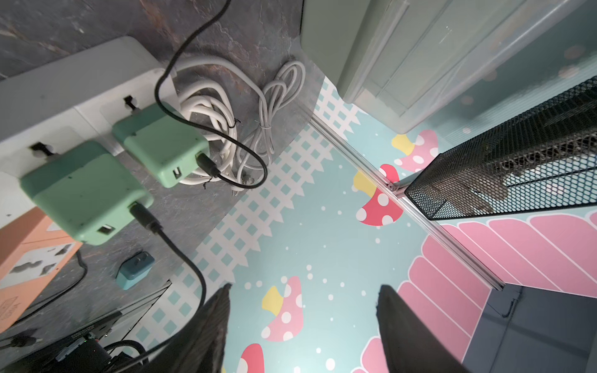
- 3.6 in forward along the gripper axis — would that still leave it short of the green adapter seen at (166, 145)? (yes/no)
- No
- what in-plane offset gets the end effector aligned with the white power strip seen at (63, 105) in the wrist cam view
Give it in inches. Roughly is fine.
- It needs 5 in left and 3 in up.
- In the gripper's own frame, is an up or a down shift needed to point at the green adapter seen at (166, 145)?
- Go up.
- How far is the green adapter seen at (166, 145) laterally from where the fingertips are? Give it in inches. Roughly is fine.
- 4 in left, roughly.
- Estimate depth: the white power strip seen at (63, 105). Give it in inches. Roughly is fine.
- 4 in, roughly.
